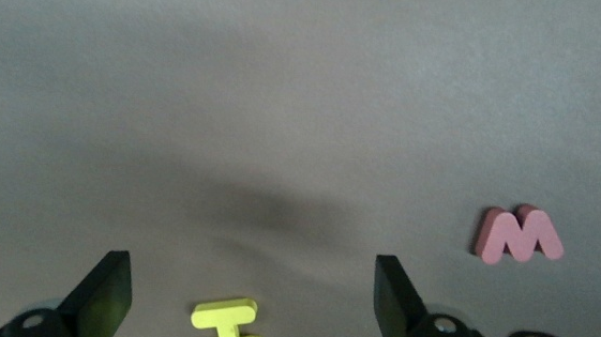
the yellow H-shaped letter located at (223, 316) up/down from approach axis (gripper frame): Down by 3.6 centimeters.
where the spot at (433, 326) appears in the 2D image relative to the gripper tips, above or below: Below.
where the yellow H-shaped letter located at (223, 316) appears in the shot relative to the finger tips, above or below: Below.
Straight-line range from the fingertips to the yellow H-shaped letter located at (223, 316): 5.1 centimeters.
